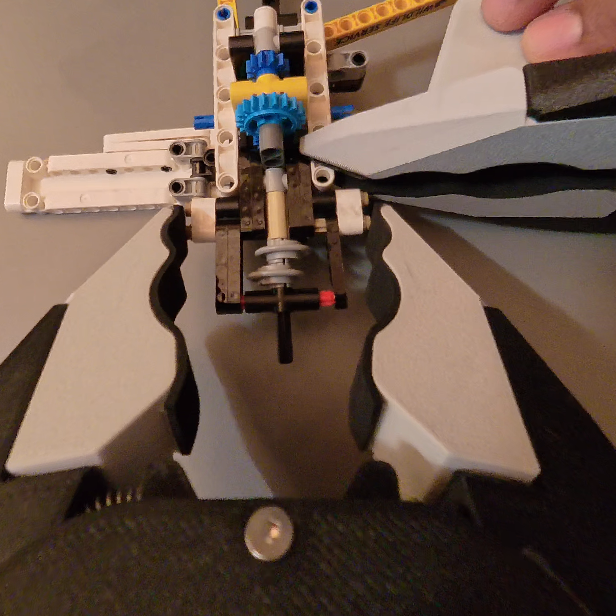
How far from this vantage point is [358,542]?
0.179ft

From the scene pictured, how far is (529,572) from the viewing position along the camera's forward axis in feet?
0.178

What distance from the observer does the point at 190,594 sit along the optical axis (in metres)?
0.049

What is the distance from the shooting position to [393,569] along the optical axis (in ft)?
0.174

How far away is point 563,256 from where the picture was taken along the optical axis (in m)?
0.168

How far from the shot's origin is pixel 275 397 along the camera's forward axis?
15.5 centimetres

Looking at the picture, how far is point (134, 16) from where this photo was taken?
189mm

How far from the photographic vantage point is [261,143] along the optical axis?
0.118m
